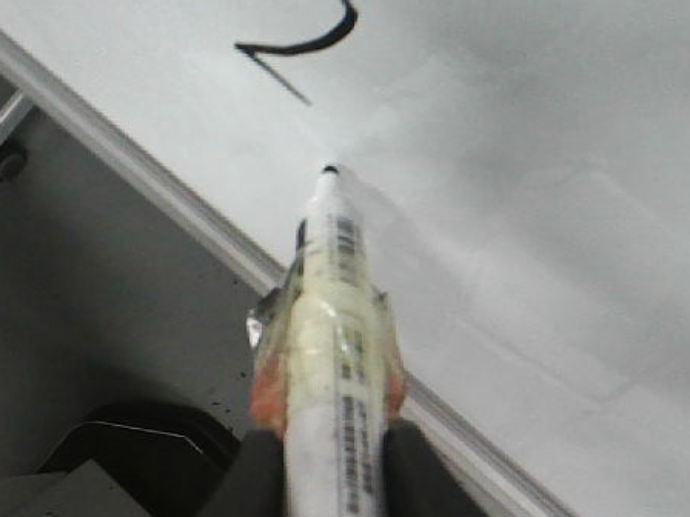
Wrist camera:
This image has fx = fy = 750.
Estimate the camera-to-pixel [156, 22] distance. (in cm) roughly 20.0 cm
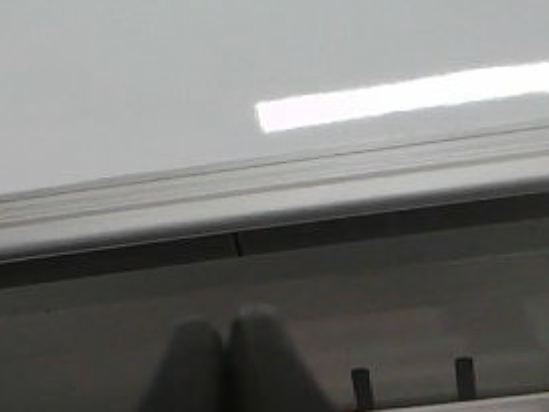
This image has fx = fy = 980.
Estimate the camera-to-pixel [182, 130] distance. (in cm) roughly 30.5 cm
